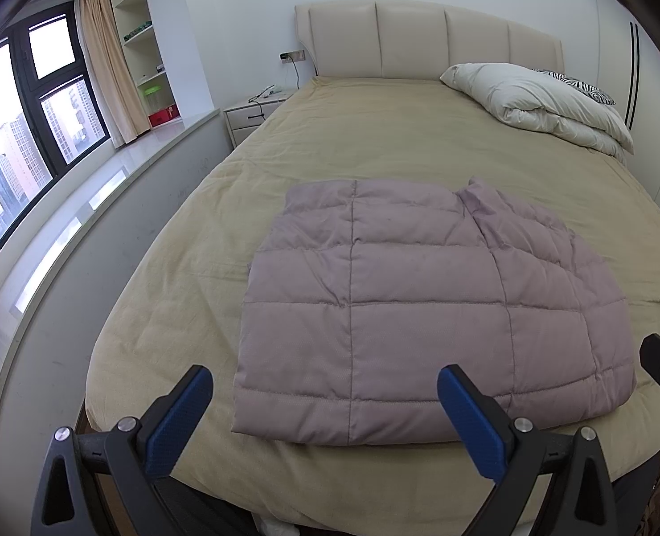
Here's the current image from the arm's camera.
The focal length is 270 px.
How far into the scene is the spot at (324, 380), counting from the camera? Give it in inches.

I'd say 7.8 inches.

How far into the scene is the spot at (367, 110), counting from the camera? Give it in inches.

I'd say 35.2 inches.

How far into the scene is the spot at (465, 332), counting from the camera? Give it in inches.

I'd say 7.8 inches.

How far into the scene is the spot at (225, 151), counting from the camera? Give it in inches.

I'd say 68.4 inches.

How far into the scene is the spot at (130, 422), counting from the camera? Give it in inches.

I'd say 2.3 inches.

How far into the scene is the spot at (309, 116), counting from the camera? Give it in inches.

I'd say 35.5 inches.

